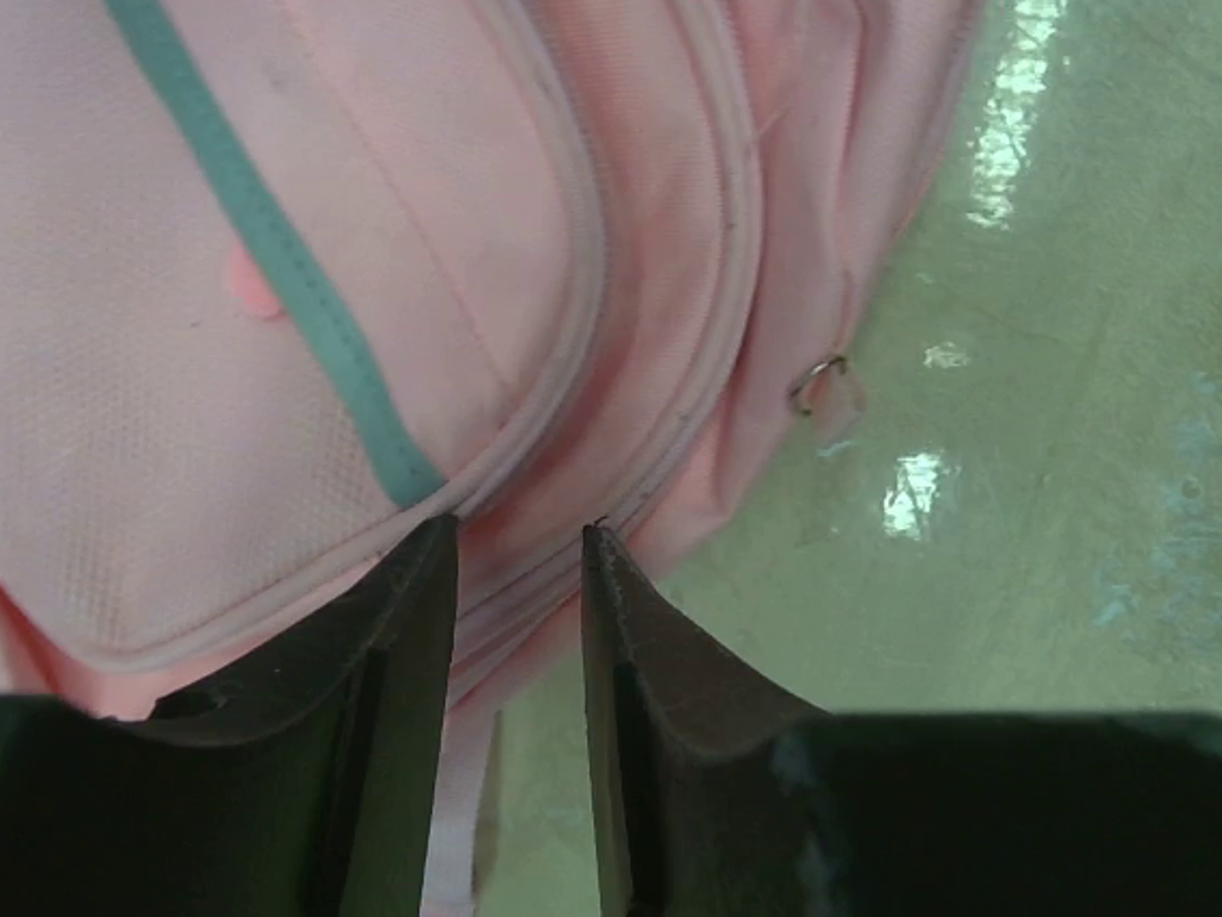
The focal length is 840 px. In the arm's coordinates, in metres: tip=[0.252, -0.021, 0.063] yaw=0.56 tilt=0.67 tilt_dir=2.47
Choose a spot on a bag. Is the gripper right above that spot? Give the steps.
Bag: at (190, 272)
Where the gripper would land: (539, 522)
Gap right in the picture ≈ -0.067 m
Gap up in the picture ≈ 0.047 m
Picture right, in the arm's axes = (cos(yaw), sin(yaw)) = (cos(0.56), sin(0.56)) = (0.847, 0.531)
Picture up, in the arm's axes = (-sin(yaw), cos(yaw)) = (-0.531, 0.847)
Move = gap right × picture right + gap up × picture up = -0.067 × (0.847, 0.531) + 0.047 × (-0.531, 0.847) = (-0.082, 0.004) m
Target = tip + move = (0.252, -0.021) + (-0.082, 0.004) = (0.170, -0.017) m
Length of the move = √((-0.082)² + 0.004²) = 0.082 m
Lined up (within 0.02 m)? 0.082 ≥ 0.02, so no
